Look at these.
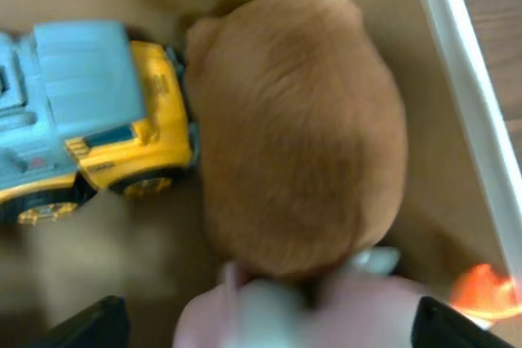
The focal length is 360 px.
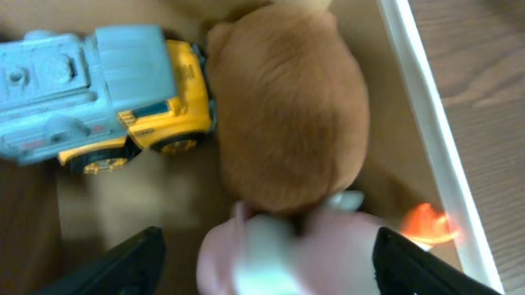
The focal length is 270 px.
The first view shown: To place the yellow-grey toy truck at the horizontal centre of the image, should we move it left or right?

right

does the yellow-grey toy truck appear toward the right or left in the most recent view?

left

